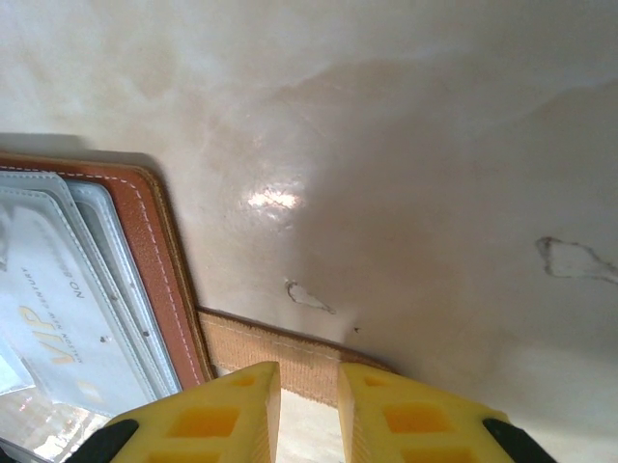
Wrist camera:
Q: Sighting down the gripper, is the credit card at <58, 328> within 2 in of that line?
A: no
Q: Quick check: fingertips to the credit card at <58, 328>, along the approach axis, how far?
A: ~0.9 in
